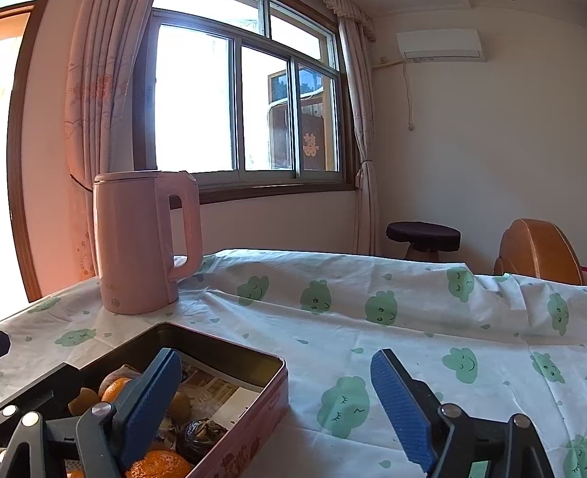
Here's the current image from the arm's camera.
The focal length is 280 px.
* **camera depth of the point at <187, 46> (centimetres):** 115.0
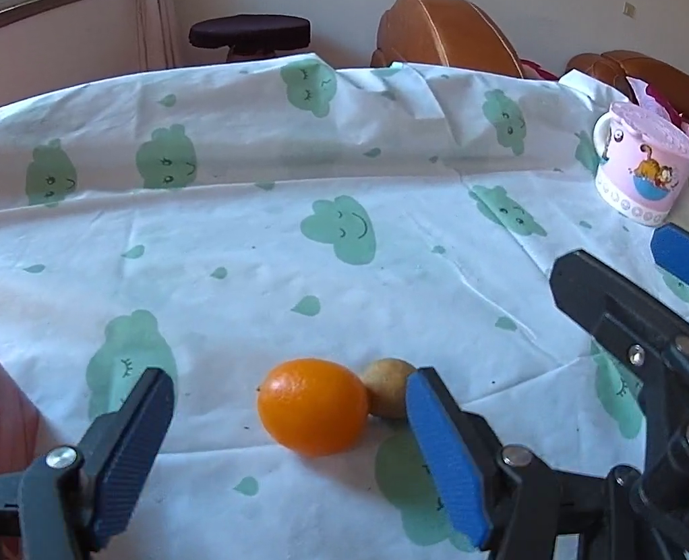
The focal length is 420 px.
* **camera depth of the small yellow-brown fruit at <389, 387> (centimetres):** 15.0
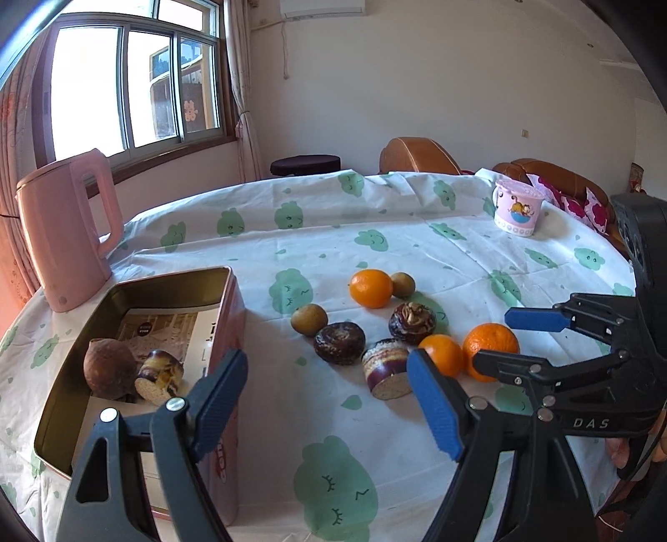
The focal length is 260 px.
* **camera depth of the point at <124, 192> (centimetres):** 91.0
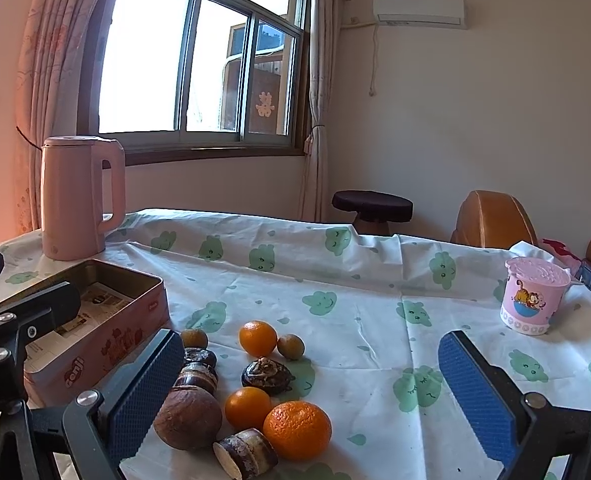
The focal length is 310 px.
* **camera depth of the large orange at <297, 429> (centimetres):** 17.2
